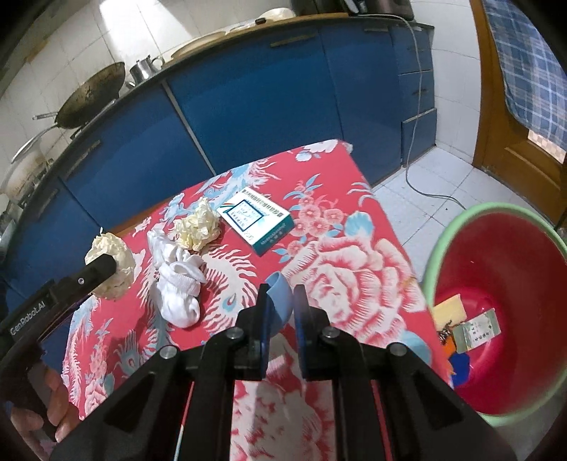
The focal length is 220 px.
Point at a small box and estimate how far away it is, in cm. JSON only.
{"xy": [260, 221], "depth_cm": 21.6}
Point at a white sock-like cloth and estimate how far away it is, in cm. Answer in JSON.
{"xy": [174, 293], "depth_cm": 17.5}
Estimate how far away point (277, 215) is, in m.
0.214
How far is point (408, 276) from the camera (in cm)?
15.0
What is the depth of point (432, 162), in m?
0.980
